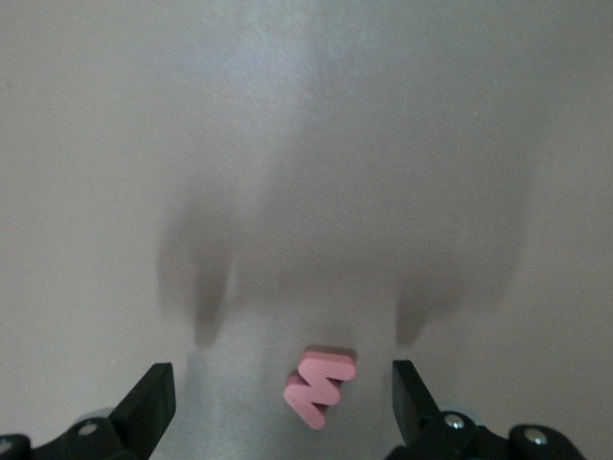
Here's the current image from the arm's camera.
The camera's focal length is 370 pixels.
How wide is the red letter, for grasping purposes? No need to be exact. Tell me briefly. -> The red letter: about 1 in.
